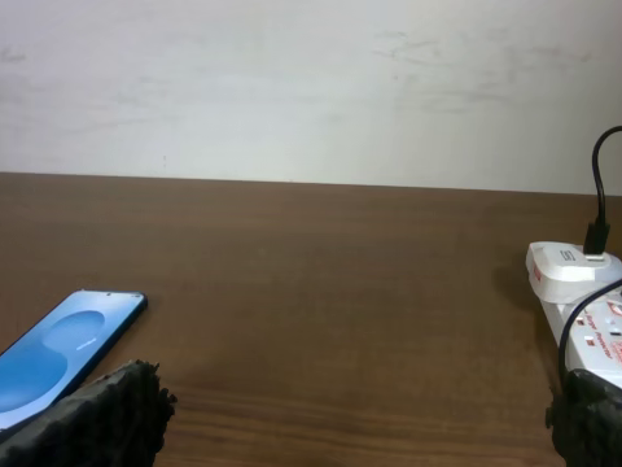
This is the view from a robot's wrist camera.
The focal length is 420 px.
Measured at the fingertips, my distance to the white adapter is 27.7 cm.
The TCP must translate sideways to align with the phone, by 23.8 cm to the left.
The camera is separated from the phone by 30.5 cm.
